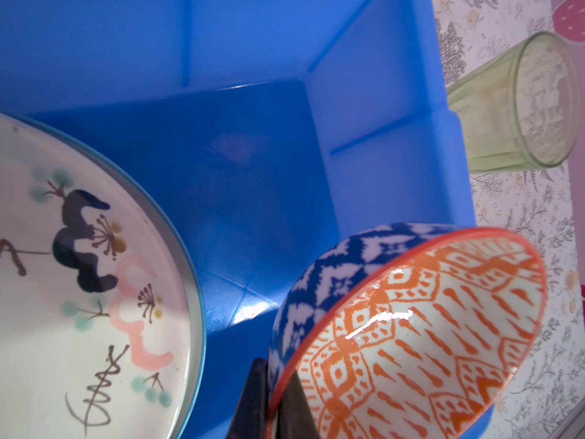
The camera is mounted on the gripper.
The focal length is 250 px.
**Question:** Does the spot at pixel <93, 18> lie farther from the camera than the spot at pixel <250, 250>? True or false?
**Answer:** false

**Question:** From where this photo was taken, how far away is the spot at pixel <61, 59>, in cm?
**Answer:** 10.1 cm

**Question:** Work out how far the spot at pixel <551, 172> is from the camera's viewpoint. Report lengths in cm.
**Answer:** 37.1 cm

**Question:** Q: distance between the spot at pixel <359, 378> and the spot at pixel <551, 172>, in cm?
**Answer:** 42.1 cm

